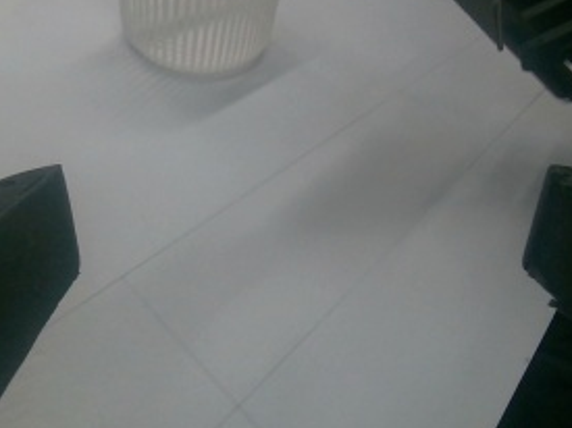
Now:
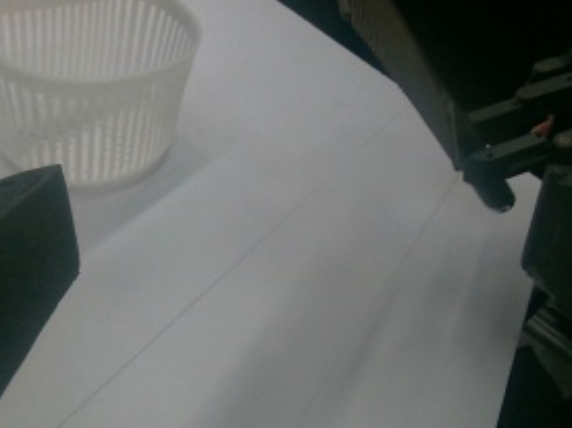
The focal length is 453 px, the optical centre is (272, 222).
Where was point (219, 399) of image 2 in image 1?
[309, 239]
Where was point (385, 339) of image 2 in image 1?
[459, 215]
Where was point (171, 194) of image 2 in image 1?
[267, 87]
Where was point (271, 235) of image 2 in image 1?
[355, 125]
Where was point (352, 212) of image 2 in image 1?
[431, 113]
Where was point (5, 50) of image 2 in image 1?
out of view
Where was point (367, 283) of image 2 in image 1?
[443, 170]
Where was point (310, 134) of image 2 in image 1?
[392, 47]
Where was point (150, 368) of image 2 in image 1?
[253, 211]
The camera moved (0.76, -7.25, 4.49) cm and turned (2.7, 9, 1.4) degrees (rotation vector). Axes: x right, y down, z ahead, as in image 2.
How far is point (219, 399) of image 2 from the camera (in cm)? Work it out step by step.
Match in image 1: (309, 239)
Lens distortion: small
Corrected for the turn = (309, 239) rotated by (-2.7, -9, -1.4) degrees = (238, 260)
Shift in y = 260 - 399 = -139 px
Pixels from centre = 260 - 222 = 38 px
Depth = (focal length * move down - pixels from centre * move ahead) / shift = (453 * (-7.25) - 38 * 4.49) / (-139) = (-3284.25 - 170.62) / (-139) = -3454.87 / (-139) = 24.9 cm
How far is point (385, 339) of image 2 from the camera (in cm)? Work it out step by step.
Match in image 1: (459, 215)
Lens distortion: small
Corrected for the turn = (459, 215) rotated by (-2.7, -9, -1.4) degrees = (380, 233)
Shift in y = 233 - 339 = -106 px
Pixels from centre = 233 - 222 = 11 px
Depth = (focal length * move down - pixels from centre * move ahead) / shift = (453 * (-7.25) - 11 * 4.49) / (-106) = (-3284.25 - 49.39) / (-106) = -3333.64 / (-106) = 31.4 cm
